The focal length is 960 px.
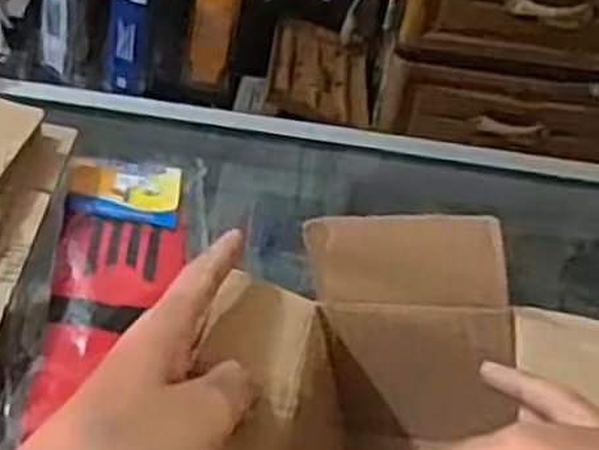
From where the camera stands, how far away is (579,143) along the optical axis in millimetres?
1783

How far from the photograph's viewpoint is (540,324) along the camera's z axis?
40.8cm

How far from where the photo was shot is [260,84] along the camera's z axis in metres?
1.87

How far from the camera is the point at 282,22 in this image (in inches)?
79.06

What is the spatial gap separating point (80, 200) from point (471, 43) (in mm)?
1183

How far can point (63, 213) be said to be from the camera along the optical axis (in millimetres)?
581

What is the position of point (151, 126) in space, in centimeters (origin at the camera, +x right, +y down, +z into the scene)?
(-12.1, -8.1, 78.2)

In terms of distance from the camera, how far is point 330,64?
1.98 metres

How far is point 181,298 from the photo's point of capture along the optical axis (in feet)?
1.19

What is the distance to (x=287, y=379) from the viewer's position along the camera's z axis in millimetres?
392

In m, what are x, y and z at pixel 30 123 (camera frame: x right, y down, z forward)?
(-0.161, -0.061, 0.560)

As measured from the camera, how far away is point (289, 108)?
70.05 inches

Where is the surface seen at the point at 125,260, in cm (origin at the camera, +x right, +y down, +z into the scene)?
(-10.1, 2.0, 55.1)
